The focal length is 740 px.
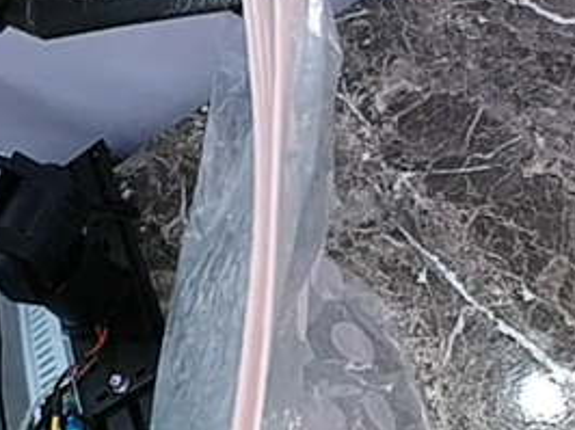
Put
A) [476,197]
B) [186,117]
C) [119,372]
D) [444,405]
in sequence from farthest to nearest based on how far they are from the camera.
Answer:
[186,117] → [119,372] → [476,197] → [444,405]

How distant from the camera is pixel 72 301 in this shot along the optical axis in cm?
51.3

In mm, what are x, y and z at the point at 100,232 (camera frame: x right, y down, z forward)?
(-162, 14, 630)

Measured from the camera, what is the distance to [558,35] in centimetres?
54.4

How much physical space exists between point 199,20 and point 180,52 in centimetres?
3.8

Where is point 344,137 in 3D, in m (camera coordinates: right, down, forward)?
(0.045, -0.061, 0.580)

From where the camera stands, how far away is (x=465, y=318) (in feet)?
1.430

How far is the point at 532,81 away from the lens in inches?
20.73

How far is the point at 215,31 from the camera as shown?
2.303 ft

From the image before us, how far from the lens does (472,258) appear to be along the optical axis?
46.0 cm

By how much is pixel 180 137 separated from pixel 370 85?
18.8cm

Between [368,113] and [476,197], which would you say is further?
[368,113]

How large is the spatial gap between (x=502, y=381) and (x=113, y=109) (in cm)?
47.1

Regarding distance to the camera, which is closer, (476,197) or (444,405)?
(444,405)

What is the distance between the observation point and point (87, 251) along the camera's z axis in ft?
1.702

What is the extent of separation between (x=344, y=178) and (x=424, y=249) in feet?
0.325

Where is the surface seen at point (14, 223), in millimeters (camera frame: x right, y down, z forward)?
(-181, 5, 469)

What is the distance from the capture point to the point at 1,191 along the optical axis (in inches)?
18.78

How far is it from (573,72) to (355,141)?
0.577 feet

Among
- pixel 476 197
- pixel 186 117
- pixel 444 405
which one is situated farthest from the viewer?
pixel 186 117

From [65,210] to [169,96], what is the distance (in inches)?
10.46

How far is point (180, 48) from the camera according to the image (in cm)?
70.0
